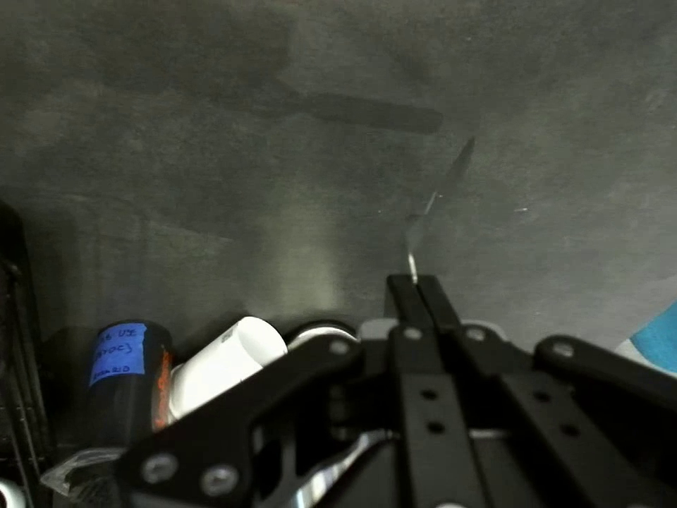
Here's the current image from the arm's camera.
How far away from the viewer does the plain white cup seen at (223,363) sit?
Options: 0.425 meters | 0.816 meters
0.425 meters

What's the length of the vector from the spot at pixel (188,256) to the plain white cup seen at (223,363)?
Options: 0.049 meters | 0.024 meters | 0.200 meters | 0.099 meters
0.099 meters

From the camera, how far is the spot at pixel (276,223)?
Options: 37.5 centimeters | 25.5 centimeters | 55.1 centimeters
37.5 centimeters

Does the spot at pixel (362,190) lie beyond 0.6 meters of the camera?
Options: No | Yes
No

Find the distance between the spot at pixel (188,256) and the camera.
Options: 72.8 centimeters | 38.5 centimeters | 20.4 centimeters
38.5 centimeters

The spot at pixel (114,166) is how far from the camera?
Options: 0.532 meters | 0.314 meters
0.314 meters

